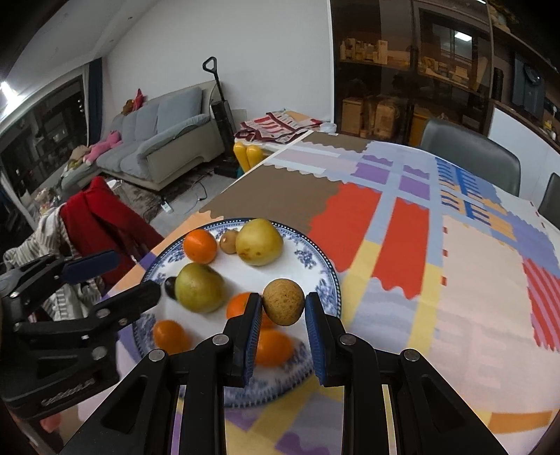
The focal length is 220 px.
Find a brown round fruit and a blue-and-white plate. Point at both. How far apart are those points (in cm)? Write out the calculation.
Brown round fruit: pixel (282, 296), depth ≈ 11.7 cm
Blue-and-white plate: pixel (302, 263), depth ≈ 22.5 cm
Offset in the image plane ≈ 2.1 cm
Depth offset = 22.5 − 11.7 = 10.8 cm
Distance = √(offset in the image plane² + depth offset²) = √(2.1² + 10.8²) = 11.0 cm
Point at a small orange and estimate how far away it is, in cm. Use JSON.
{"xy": [199, 244], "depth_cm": 21.8}
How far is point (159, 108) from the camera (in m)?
1.80
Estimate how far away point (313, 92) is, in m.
1.25
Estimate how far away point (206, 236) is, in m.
0.22
